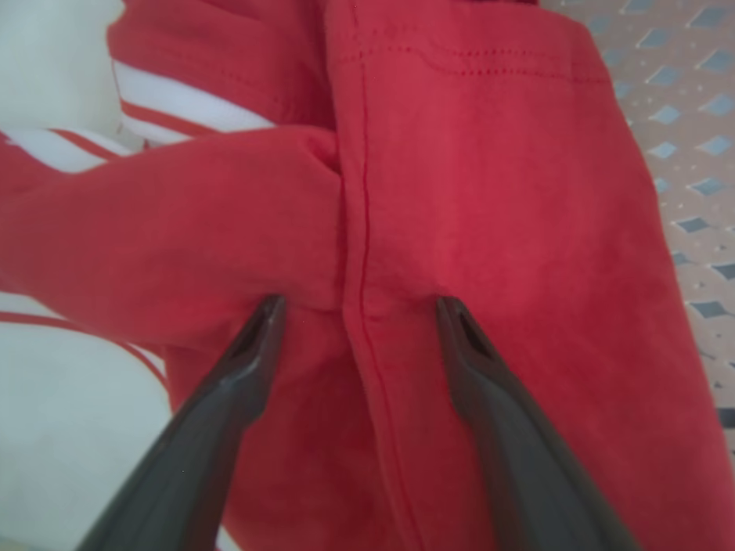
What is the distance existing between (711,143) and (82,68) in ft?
0.666

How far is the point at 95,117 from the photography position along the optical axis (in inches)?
4.87

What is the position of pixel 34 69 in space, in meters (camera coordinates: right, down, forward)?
(-0.106, -0.066, 0.117)

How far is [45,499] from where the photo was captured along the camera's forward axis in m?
0.112

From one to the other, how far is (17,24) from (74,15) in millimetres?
17

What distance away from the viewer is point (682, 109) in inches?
4.77

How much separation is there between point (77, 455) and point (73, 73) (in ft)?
0.417

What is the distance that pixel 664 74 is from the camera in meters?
0.122

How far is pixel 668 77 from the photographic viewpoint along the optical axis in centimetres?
12.1

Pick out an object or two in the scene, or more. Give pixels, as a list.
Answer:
- clothing (484,191)

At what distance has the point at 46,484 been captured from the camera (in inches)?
4.50

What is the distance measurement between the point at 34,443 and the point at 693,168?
0.234m

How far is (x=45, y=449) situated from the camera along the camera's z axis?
11.8cm

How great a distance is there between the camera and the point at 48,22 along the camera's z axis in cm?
11.6

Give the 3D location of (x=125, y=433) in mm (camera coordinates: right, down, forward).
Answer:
(-83, 55, 125)
